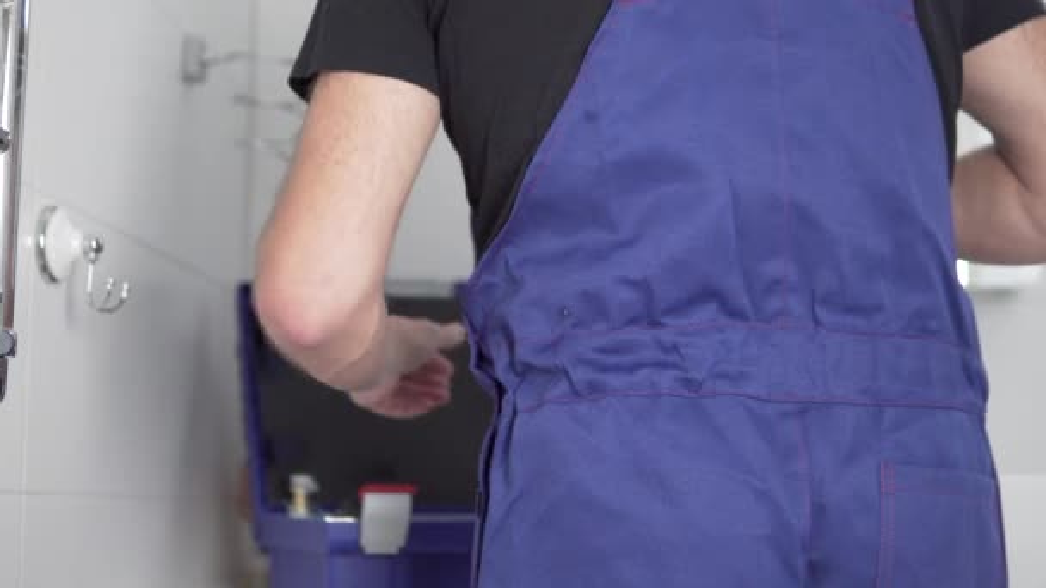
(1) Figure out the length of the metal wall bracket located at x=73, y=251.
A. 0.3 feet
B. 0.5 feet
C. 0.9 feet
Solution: A.
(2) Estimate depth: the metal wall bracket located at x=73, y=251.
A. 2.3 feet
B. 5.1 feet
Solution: B.
